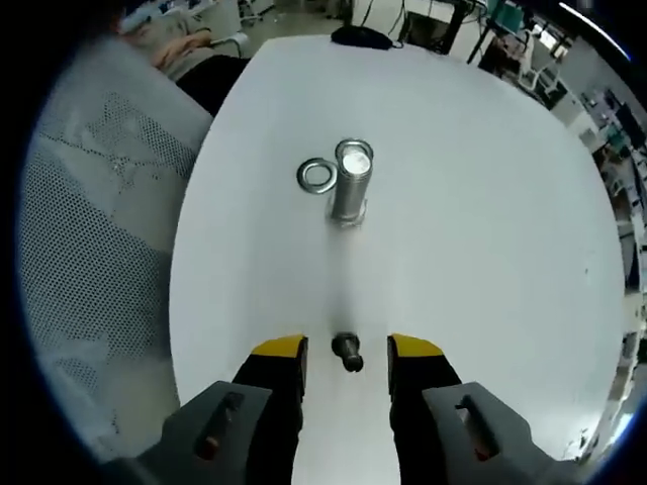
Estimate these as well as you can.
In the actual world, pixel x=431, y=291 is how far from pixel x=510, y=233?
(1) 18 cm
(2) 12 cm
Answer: 2
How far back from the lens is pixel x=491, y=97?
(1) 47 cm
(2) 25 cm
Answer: 2
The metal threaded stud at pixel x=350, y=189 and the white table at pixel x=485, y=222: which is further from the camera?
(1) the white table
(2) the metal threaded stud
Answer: 1
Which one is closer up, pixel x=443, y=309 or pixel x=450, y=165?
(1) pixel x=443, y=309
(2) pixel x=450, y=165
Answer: 1
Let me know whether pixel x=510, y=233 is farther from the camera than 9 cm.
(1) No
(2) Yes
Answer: 2
